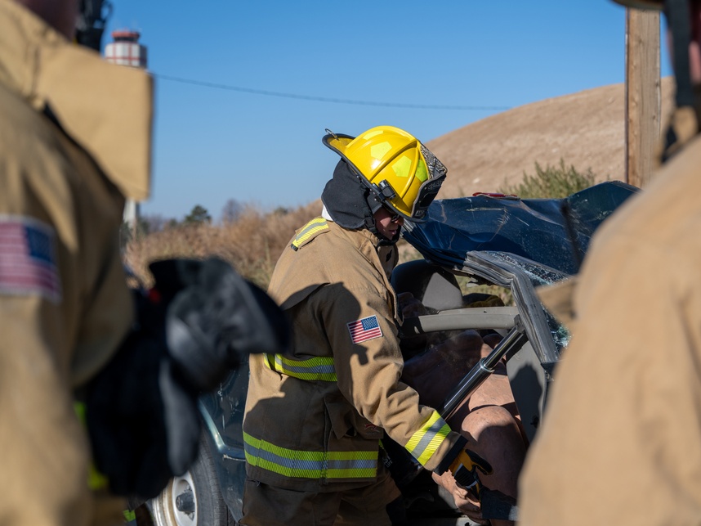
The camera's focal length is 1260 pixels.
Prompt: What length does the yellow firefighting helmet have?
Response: roughly 0.38 m

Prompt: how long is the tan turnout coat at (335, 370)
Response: roughly 0.73 m

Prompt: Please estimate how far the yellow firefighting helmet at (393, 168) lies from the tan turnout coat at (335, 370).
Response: roughly 0.64 m

